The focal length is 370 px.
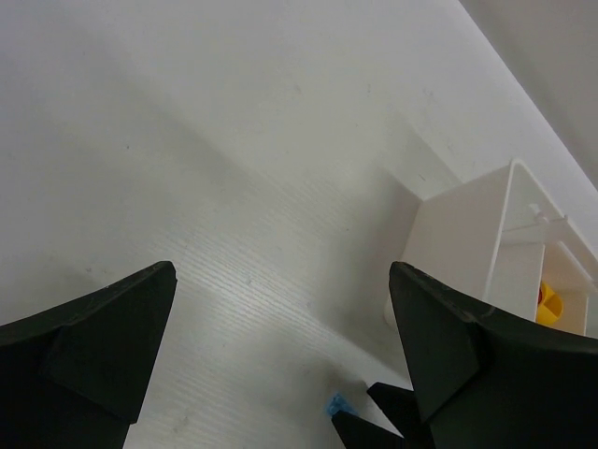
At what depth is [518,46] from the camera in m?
0.495

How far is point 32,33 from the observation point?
18.6 centimetres

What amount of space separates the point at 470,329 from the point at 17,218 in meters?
0.195

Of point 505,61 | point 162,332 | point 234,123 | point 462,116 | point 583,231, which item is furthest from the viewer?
point 583,231

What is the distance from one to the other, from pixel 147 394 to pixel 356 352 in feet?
0.475

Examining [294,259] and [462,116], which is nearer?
[294,259]

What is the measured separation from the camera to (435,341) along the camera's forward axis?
0.101 m

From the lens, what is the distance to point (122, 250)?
0.193 meters

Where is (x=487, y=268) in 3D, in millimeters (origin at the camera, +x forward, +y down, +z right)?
(223, 24, 114)

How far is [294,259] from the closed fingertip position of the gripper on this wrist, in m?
0.102

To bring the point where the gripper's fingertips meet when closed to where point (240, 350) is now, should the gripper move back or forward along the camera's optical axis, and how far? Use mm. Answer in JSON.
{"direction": "forward", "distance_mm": 70}

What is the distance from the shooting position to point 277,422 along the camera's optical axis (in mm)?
224

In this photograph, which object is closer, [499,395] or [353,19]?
[499,395]

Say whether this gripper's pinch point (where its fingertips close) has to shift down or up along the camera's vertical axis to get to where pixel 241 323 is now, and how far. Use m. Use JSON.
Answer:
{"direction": "down", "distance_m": 0.041}

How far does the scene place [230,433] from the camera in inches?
8.17

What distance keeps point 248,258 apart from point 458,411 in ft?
0.537

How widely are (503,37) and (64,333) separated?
1.952 feet

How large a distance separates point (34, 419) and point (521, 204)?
0.322 m

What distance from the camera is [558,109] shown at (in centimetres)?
54.9

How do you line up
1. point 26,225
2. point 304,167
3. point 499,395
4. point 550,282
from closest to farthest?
point 499,395, point 26,225, point 304,167, point 550,282

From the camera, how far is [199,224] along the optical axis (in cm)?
21.8

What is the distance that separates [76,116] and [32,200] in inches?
1.96

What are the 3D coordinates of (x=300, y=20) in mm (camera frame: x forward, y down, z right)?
(292, -169, -1)

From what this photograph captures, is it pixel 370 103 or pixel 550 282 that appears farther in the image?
pixel 550 282

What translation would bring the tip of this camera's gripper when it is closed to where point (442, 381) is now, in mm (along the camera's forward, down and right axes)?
(-53, 24, 43)

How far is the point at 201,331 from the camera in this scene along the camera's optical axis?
0.208 meters

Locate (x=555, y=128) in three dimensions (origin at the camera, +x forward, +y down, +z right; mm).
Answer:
(568, -159, 400)
